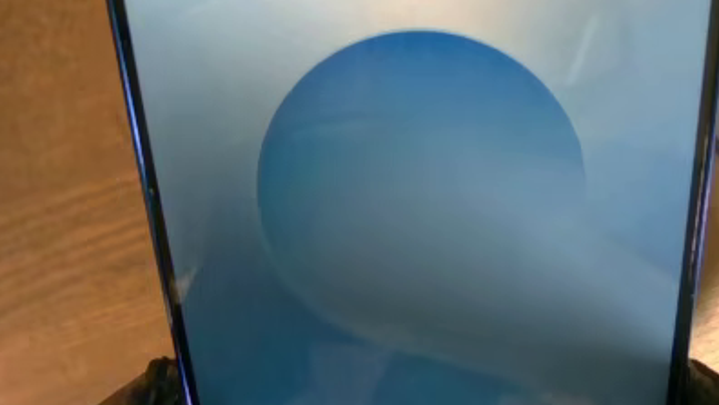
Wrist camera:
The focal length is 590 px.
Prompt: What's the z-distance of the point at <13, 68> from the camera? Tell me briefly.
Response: From the viewpoint of this photo, the point at <13, 68> is 23.9 centimeters away.

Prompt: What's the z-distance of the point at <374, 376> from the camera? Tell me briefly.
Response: From the viewpoint of this photo, the point at <374, 376> is 8.7 centimeters away.

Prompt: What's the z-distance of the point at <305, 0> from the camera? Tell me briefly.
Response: From the viewpoint of this photo, the point at <305, 0> is 7.2 centimeters away.

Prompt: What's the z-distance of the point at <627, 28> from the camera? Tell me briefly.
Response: From the viewpoint of this photo, the point at <627, 28> is 6.7 centimeters away.

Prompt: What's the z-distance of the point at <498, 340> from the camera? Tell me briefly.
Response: From the viewpoint of this photo, the point at <498, 340> is 8.3 centimeters away.

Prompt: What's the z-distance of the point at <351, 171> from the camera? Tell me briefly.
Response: From the viewpoint of this photo, the point at <351, 171> is 7.8 centimeters away.

